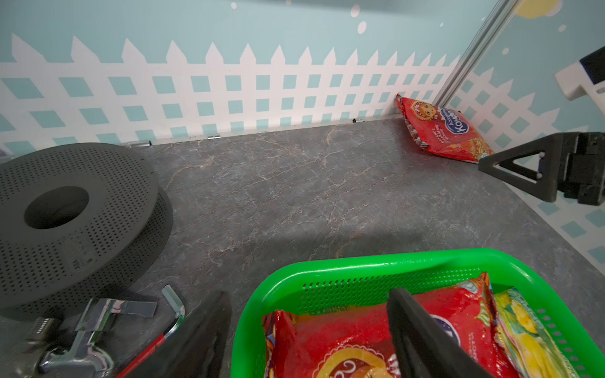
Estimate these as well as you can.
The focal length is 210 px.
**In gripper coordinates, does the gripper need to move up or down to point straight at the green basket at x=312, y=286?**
Down.

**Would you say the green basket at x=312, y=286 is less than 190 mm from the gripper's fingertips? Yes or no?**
Yes.

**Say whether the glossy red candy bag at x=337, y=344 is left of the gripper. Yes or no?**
No.

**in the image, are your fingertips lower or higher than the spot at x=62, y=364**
Higher.

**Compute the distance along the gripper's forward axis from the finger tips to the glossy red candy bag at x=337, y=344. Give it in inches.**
1.1 in.

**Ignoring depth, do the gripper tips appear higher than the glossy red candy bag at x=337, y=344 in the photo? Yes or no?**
Yes.

